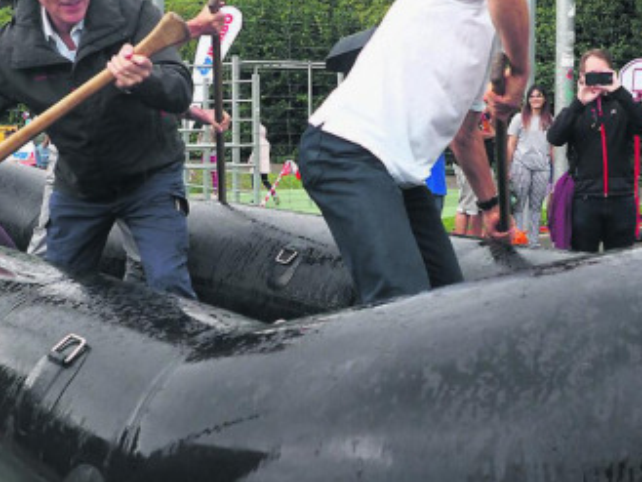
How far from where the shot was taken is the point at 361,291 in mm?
2666

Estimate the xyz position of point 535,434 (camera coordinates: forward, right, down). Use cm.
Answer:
(173, 34, 31)

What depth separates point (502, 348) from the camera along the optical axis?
185 cm

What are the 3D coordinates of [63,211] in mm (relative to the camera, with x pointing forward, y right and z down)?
(3791, -906, -103)

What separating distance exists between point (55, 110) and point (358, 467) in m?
1.82

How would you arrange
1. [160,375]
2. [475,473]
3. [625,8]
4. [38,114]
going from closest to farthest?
[475,473], [160,375], [38,114], [625,8]

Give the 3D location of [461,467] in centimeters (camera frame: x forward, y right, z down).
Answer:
(175, 23, 37)

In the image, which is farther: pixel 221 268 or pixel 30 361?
pixel 221 268

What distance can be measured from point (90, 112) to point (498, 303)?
185 centimetres

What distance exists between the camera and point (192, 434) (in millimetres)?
2028

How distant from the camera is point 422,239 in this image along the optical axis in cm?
313

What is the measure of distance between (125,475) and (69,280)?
3.66 ft

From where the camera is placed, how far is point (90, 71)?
136 inches

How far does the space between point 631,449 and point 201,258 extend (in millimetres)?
2897

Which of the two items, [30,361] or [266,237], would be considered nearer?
[30,361]

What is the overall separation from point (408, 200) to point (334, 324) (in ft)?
3.46

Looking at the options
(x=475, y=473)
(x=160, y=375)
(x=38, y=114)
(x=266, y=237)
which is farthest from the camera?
(x=266, y=237)

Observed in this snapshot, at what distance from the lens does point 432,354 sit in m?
1.90

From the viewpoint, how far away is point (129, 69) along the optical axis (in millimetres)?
3089

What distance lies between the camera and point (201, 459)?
1987 mm

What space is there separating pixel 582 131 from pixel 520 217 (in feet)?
10.2

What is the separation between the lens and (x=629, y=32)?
18475 millimetres

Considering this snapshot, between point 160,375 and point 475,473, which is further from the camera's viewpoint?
point 160,375
